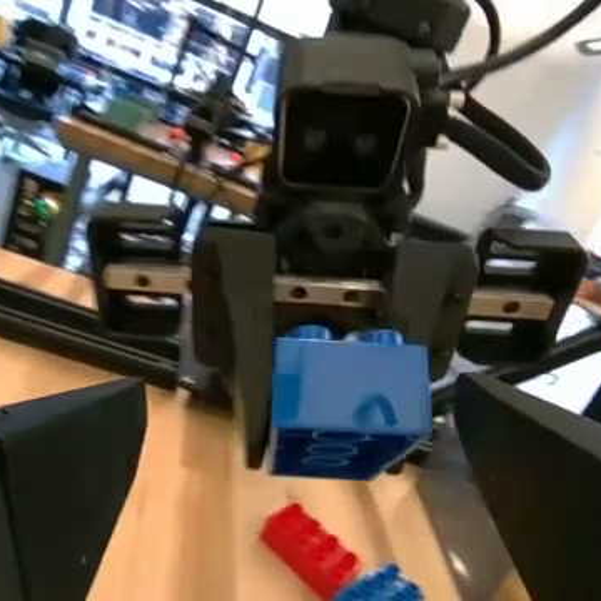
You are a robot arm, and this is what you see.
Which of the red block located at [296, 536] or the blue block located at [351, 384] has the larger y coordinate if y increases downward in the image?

the red block

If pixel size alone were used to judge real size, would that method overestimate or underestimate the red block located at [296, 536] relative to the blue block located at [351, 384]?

underestimate

